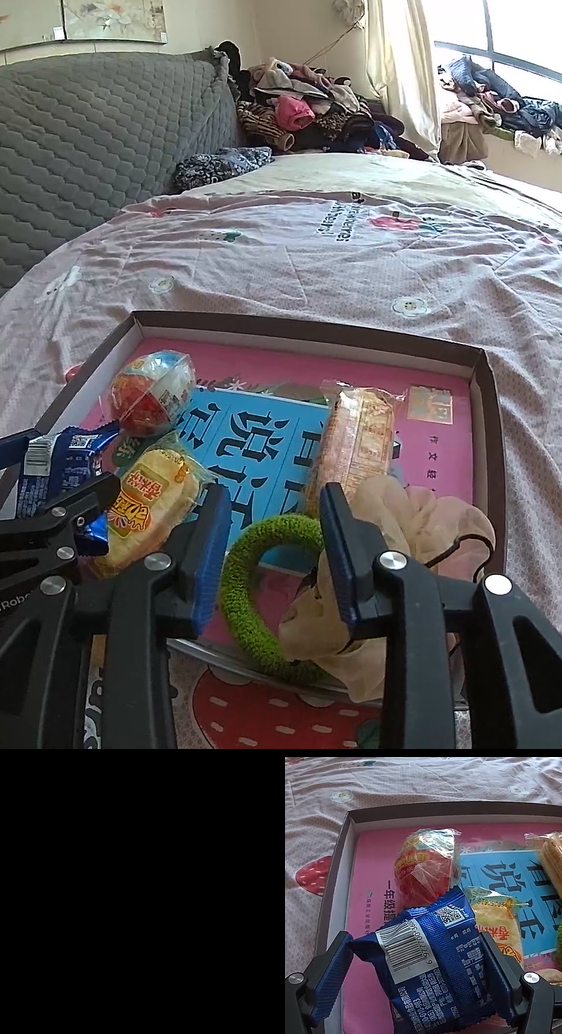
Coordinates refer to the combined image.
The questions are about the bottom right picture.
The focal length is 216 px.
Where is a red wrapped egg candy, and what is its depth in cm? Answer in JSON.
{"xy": [426, 866], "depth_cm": 14.5}
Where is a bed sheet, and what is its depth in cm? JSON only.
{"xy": [384, 779], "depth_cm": 32.7}
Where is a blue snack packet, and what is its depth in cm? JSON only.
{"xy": [437, 970], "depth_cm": 9.4}
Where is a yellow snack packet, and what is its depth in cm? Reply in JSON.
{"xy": [496, 925], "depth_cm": 13.6}
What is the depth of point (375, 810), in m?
0.23
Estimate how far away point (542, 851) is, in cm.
19.3
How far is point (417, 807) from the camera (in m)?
0.23
